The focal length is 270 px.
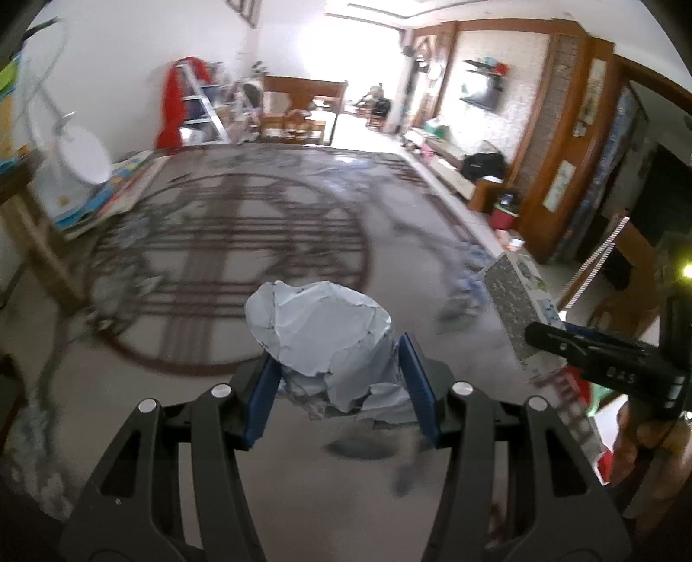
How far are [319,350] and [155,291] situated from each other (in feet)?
0.849

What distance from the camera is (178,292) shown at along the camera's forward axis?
0.257 meters

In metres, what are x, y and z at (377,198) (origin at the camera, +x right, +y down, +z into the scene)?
(0.064, -0.142, 0.500)

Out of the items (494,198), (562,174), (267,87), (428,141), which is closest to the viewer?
(267,87)

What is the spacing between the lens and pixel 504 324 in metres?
0.183

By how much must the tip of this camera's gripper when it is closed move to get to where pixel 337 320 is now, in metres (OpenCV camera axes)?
(-0.002, -0.016, -0.026)

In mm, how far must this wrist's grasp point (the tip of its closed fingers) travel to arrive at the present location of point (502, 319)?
140

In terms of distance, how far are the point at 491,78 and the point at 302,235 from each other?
3.328 meters

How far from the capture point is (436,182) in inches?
112.84

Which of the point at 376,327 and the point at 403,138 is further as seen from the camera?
the point at 403,138

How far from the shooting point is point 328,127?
1.146 metres

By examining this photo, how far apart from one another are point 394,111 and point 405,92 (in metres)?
0.477

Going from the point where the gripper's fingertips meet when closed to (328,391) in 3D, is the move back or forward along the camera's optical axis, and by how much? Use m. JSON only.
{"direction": "back", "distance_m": 0.036}

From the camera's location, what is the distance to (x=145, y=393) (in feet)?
0.551

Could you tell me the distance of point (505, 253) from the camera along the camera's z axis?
19.4 cm

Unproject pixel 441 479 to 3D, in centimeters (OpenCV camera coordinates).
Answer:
(8.0, 17.2, 16.0)

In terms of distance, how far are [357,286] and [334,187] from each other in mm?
270

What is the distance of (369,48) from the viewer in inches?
140.78

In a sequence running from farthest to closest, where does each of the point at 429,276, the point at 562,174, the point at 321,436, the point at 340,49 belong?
1. the point at 340,49
2. the point at 562,174
3. the point at 429,276
4. the point at 321,436

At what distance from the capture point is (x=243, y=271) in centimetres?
30.0

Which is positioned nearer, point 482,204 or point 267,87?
point 267,87

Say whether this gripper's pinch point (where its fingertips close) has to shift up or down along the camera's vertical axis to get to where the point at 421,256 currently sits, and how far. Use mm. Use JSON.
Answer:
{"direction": "up", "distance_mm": 57}

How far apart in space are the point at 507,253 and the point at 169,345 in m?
0.317

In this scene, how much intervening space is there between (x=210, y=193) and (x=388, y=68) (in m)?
5.218

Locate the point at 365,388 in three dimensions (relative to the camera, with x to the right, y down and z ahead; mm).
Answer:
(9, 47, 100)

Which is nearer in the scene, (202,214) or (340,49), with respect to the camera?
(202,214)

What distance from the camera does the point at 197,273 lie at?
28.3 centimetres
